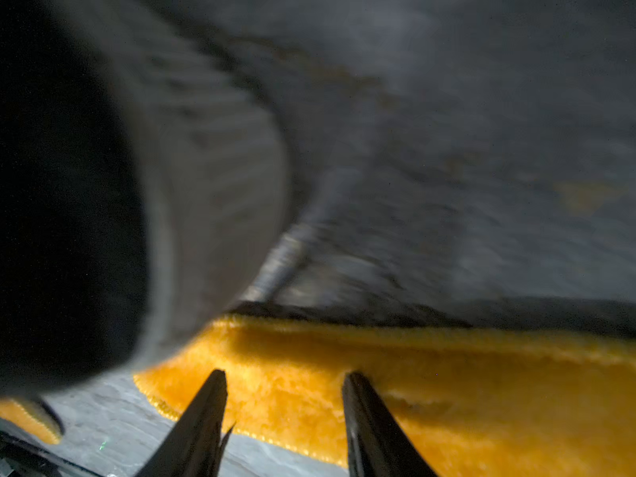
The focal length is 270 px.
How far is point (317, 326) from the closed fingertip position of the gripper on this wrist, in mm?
23

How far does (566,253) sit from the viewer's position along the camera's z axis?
7.2cm

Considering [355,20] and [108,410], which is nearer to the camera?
[355,20]

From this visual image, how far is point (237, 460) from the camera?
0.14 meters

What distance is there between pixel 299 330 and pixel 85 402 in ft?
0.59

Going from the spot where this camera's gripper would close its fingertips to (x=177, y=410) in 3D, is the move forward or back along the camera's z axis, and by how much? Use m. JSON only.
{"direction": "forward", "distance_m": 0.027}

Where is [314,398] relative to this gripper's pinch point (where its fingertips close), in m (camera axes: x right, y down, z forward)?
(0.009, 0.007, 0.006)

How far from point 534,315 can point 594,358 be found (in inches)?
0.60

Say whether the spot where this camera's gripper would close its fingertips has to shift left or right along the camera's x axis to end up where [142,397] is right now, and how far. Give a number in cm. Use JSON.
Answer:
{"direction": "left", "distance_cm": 8.9}

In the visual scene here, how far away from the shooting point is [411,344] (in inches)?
3.46

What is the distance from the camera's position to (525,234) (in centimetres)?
7.2

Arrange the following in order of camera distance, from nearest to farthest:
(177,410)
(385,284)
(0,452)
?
(385,284) < (177,410) < (0,452)

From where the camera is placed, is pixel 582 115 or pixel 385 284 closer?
pixel 582 115

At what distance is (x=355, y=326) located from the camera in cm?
9.3

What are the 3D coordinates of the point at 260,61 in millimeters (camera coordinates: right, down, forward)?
(-15, -42, 66)

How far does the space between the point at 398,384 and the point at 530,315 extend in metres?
0.04

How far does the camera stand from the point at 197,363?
11.1 centimetres

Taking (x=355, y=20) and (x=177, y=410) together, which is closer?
(x=355, y=20)

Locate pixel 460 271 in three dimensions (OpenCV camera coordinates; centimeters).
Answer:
(3.8, 0.8, 7.8)

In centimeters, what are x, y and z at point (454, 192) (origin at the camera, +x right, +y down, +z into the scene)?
(3.3, -1.1, 7.1)

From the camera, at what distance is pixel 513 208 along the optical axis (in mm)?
70

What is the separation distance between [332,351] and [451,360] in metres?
0.04

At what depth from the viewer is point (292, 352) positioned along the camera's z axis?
0.318ft

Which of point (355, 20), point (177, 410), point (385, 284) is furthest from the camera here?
point (177, 410)

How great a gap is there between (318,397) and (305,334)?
2.4 cm

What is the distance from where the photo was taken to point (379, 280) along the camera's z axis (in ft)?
0.28

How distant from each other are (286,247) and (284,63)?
0.05 meters
